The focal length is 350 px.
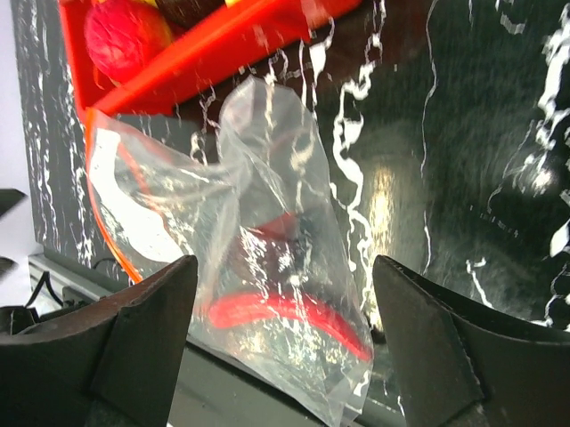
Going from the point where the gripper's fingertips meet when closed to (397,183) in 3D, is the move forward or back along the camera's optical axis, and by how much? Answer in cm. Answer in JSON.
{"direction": "forward", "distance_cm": 8.1}

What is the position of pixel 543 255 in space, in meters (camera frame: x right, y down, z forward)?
(0.137, 0.021, 0.186)

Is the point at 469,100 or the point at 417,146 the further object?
the point at 417,146

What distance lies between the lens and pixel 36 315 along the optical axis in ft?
1.661

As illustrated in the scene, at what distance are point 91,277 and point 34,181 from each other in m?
0.266

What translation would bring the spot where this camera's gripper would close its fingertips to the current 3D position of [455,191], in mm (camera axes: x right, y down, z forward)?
(102, -35, 60)

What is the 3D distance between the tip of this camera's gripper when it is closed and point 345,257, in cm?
12.1

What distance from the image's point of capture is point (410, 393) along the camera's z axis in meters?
0.106

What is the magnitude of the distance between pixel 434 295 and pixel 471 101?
148mm

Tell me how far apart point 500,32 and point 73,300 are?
0.673m

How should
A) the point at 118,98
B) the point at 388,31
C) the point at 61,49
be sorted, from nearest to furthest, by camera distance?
the point at 388,31 → the point at 118,98 → the point at 61,49

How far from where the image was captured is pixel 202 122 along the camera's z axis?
34.3 centimetres

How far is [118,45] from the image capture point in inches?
10.07

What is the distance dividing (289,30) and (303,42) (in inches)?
1.42

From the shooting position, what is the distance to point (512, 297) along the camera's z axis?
7.75 inches

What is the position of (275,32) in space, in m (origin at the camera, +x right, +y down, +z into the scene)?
(-0.009, -0.129, 0.242)

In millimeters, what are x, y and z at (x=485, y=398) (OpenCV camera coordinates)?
(37, 34, 65)

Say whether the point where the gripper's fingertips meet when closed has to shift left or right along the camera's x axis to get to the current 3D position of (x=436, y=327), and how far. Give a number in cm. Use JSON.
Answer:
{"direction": "right", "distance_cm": 3.9}

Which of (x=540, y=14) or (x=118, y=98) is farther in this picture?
(x=118, y=98)

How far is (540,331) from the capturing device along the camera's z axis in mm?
70

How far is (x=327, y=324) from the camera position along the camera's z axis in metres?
0.242

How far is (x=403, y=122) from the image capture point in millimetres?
223

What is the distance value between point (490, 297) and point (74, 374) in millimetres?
213

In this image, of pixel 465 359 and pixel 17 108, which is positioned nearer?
pixel 465 359

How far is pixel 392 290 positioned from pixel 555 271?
12.1 cm

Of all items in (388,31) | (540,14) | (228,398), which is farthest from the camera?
(228,398)

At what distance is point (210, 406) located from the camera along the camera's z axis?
38.9 centimetres
